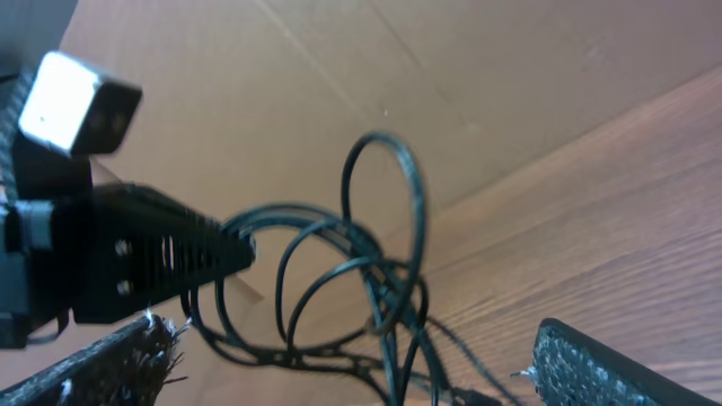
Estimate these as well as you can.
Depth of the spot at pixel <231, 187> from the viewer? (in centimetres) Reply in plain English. The spot at pixel <231, 187> appears at a camera distance of 86.1 centimetres.
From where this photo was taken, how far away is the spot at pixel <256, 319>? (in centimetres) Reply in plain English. The depth of the spot at pixel <256, 319> is 104.5 centimetres.
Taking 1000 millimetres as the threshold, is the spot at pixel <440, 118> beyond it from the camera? no
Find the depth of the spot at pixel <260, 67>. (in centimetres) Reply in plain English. The distance from the camera to the spot at pixel <260, 67> is 65.2 centimetres.
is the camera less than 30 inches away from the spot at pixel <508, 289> yes
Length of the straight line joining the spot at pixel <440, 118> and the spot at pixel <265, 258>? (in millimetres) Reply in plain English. The distance separating the spot at pixel <440, 118> and the spot at pixel <265, 258> is roughly 625 millimetres.
